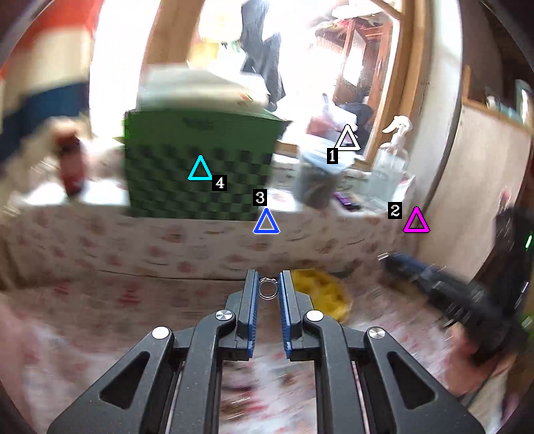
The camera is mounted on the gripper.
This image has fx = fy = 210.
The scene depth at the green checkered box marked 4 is 202mm.
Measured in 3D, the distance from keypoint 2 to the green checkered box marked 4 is 489mm.
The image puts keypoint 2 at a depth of 406mm.
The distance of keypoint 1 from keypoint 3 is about 360mm.
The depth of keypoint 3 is 295mm.
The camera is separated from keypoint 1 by 478mm.
